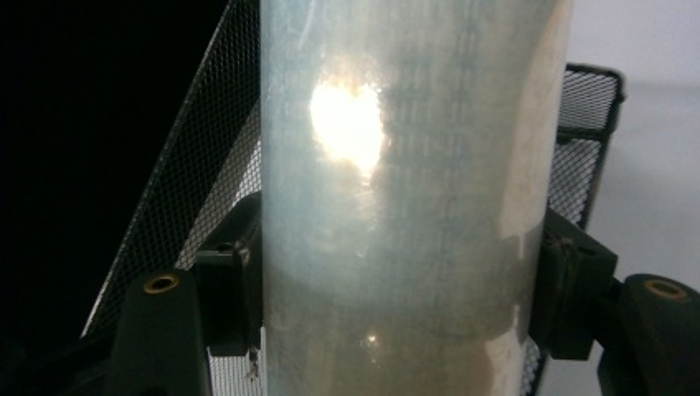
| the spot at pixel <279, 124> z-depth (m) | 0.066 |
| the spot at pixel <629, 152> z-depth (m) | 0.207 |
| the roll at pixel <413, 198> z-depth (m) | 0.059 |
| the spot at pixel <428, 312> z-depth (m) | 0.063 |
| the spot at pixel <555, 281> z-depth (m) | 0.072 |
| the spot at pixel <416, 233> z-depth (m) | 0.061 |
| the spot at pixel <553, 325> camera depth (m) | 0.073 |
